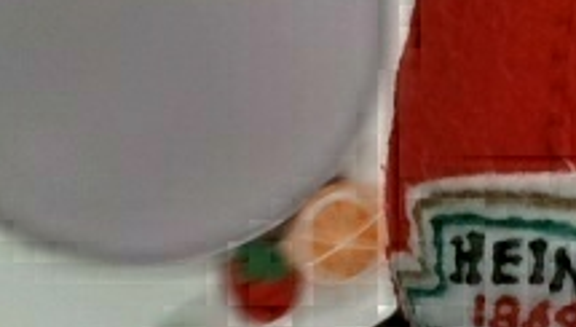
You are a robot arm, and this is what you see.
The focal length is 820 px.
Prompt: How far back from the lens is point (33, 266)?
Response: ~18.4in

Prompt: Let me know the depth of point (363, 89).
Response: ~17.2in

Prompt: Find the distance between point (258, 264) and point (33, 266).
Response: ~4.8in

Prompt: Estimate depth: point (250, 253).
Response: ~17.5in

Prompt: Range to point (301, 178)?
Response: ~17.1in

